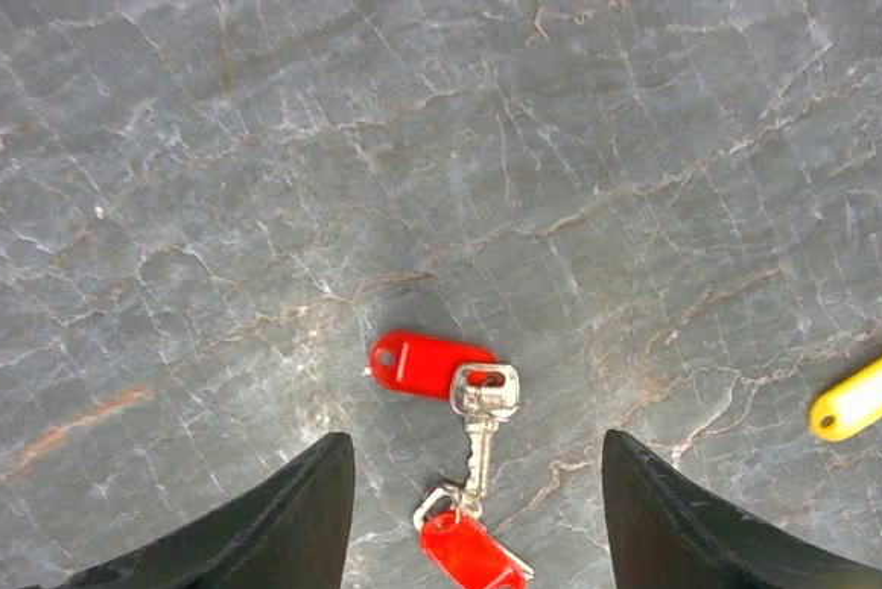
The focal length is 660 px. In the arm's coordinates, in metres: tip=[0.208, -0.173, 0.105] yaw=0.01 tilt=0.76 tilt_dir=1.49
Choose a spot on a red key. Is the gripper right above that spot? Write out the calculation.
Red key: pixel (418, 361)
Going straight down, the gripper lands at: (456, 387)
Offset right in the picture ~ -0.013 m
Offset up in the picture ~ 0.010 m
Picture right, in the arm's axes = (cos(yaw), sin(yaw)) = (cos(0.01), sin(0.01)) = (1.000, 0.010)
Picture up, in the arm's axes = (-sin(yaw), cos(yaw)) = (-0.010, 1.000)
Move = offset right * picture right + offset up * picture up = -0.013 * (1.000, 0.010) + 0.010 * (-0.010, 1.000) = (-0.013, 0.010) m
Goal = tip + move = (0.208, -0.173) + (-0.013, 0.010) = (0.195, -0.163) m
Distance to move = sqrt((-0.013)**2 + 0.010**2) = 0.016 m
Lined up (within 0.02 m)? 0.016 < 0.02, so yes
